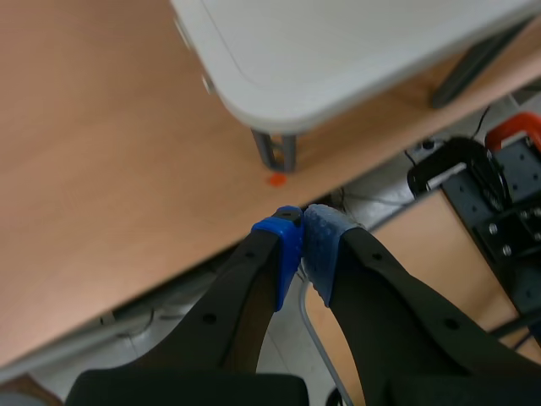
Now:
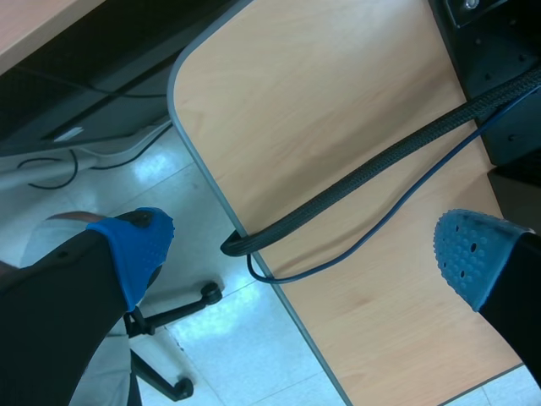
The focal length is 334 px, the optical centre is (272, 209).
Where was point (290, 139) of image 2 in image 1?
hidden
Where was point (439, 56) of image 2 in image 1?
[489, 278]
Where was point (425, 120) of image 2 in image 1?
[487, 322]
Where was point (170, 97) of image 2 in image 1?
[302, 300]
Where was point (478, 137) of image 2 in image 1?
[532, 337]
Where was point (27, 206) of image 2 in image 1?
[92, 352]
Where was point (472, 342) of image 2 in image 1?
out of view
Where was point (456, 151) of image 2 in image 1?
[517, 348]
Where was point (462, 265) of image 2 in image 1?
on the gripper
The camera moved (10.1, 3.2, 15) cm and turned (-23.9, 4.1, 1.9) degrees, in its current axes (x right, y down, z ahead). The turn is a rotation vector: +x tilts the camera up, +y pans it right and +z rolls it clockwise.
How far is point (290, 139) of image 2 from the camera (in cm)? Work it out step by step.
Match in image 1: hidden, so can't triangulate
Depth ≈ 30.9 cm
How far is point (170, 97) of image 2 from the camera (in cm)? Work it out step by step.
Match in image 1: (302, 300)
Lens distortion: small
With the camera's turn undone = (302, 300) rotated by (23.9, -4.1, -1.9) degrees = (278, 157)
Disparity in x = 278 − 170 = 108 px
Pixels from centre = 278 − 272 = 6 px
Depth = (focal length × move right − pixels from centre × move ahead) ÷ disparity = (334 × 10.1 − 6 × 15) ÷ 108 = (3373.4 − 90) ÷ 108 = 3283.4 ÷ 108 = 30.4 cm
